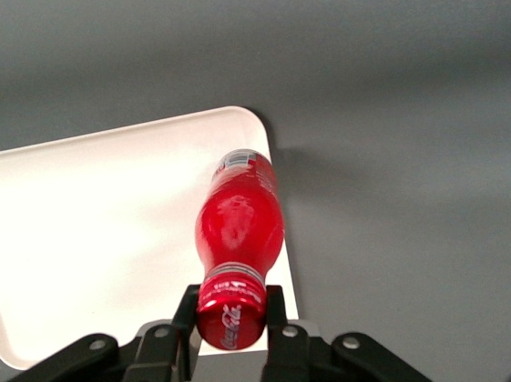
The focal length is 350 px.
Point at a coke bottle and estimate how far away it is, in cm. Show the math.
Pixel: (240, 226)
Edge pixels: (197, 249), (280, 249)
Span in pixels = 280 − 197 = 83 px
Real span ≈ 4.1 cm
Depth = focal length × real span / span in pixels = 350 × 4.1 / 83 = 17.3 cm
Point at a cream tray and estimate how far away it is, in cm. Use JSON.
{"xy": [76, 230], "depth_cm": 39.2}
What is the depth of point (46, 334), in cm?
42.1
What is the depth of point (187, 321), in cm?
12.1
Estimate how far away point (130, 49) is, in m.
0.352
